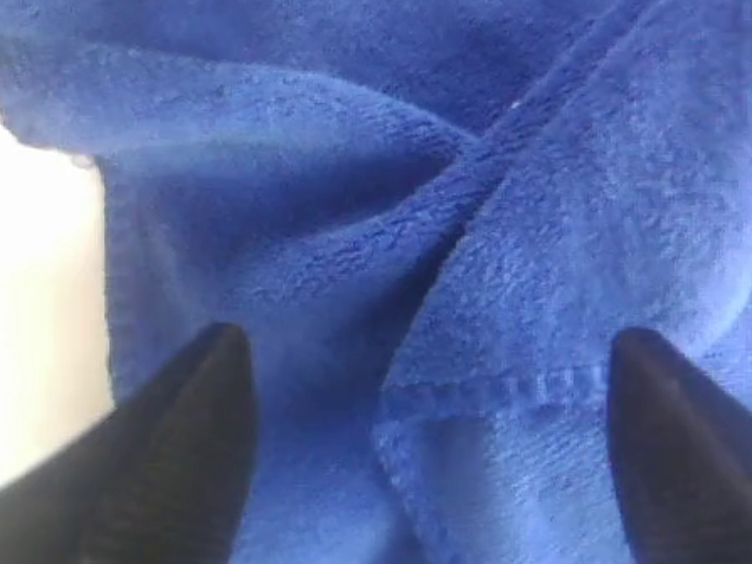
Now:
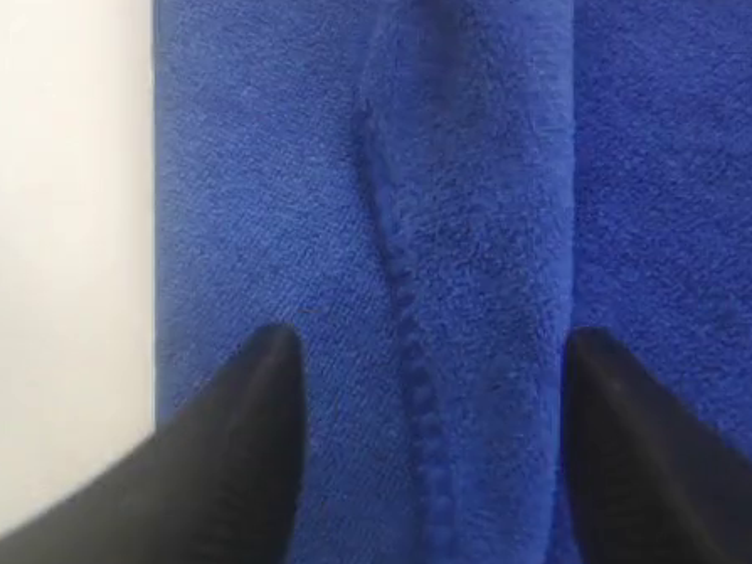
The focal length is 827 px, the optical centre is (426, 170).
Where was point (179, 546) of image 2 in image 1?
on the gripper
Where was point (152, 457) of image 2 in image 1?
on the gripper
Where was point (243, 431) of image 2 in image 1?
on the gripper
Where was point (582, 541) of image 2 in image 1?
on the gripper
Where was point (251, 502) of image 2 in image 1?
on the gripper
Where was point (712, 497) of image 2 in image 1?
on the gripper
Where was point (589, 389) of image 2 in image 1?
on the gripper
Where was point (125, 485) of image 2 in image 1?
on the gripper
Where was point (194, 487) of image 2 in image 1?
on the gripper
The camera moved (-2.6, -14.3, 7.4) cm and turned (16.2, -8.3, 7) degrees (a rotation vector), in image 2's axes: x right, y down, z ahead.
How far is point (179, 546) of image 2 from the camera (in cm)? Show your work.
Match in image 1: it moves with the camera, so can't triangulate
Estimated depth ≈ 6.7 cm
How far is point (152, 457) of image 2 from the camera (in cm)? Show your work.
Match in image 1: it moves with the camera, so can't triangulate
Estimated depth ≈ 8.1 cm
